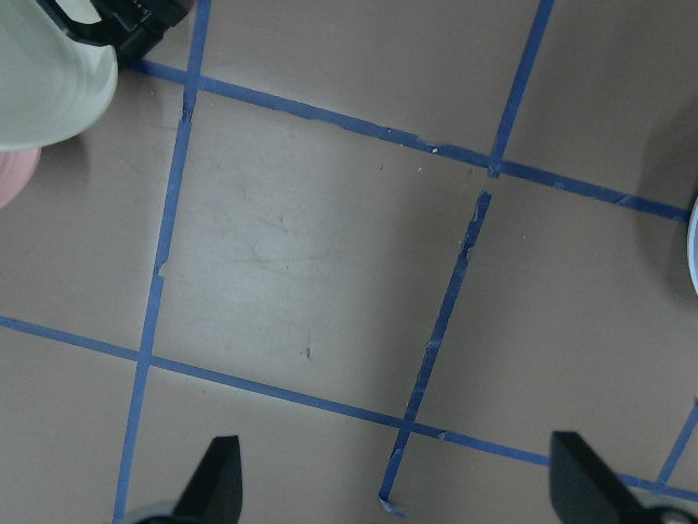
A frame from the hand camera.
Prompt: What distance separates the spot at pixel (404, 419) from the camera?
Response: Its depth is about 17.7 inches.

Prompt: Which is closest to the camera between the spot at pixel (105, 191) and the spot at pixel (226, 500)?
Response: The spot at pixel (226, 500) is in front.

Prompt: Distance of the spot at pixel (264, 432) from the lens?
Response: Its depth is about 18.1 inches.

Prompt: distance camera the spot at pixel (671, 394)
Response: Roughly 17.1 inches.

